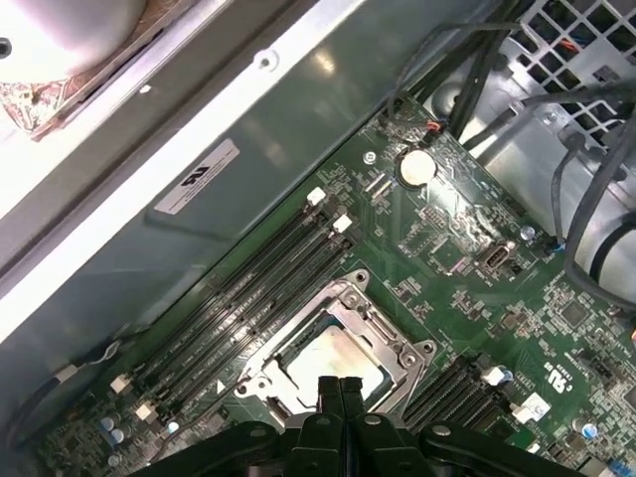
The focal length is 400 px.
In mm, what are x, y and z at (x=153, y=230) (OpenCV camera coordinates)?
(-52, -4, 126)

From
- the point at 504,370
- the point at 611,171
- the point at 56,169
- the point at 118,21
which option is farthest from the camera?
the point at 118,21

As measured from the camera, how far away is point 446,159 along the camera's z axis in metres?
0.23

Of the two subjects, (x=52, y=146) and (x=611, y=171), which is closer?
(x=611, y=171)

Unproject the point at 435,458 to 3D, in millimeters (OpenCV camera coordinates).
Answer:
(32, 58, 105)

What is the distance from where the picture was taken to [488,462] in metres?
0.09

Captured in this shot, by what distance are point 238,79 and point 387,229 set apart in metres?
0.16

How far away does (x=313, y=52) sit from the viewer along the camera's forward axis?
85mm

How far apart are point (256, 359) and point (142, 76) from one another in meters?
0.20

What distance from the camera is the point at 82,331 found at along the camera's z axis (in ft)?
0.53

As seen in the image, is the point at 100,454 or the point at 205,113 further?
the point at 100,454

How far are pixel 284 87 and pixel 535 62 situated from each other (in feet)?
0.60

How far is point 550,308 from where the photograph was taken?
0.23 metres

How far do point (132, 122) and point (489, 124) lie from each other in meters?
0.23

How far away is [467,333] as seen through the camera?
0.738ft

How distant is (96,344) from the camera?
193mm

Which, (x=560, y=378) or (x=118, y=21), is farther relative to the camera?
(x=118, y=21)

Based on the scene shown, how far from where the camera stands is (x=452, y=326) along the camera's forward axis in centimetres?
22.5

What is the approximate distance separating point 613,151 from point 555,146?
86 millimetres

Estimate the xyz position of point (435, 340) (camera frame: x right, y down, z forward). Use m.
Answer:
(0.069, 0.056, 0.225)

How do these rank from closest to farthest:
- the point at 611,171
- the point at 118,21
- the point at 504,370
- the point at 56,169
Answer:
the point at 56,169 < the point at 611,171 < the point at 504,370 < the point at 118,21

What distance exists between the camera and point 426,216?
0.23m

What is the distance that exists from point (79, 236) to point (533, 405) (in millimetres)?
242
